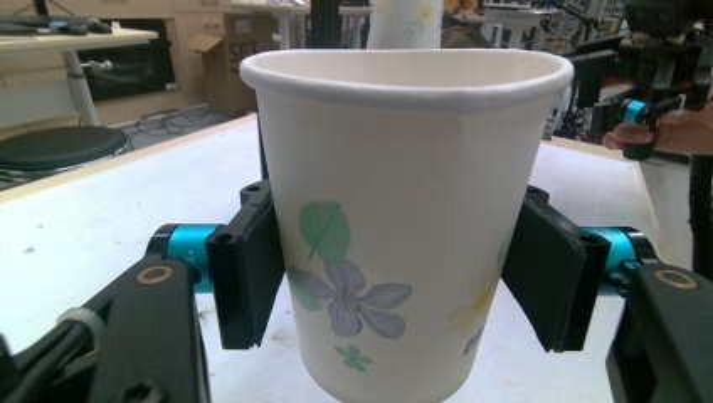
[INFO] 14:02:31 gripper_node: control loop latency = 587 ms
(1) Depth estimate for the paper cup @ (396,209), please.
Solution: 0.062 meters
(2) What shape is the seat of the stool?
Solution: The stool's seat is round.
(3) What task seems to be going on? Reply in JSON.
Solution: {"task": "gripping a paper cup"}
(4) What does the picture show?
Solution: A black robotic gripper with teal parts holds a white floral paper cup over a white table in a cluttered workspace.
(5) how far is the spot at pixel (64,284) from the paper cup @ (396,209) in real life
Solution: 0.271 meters
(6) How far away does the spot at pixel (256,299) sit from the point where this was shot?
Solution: 0.079 meters
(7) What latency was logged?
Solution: The logged control loop latency was 587 ms.
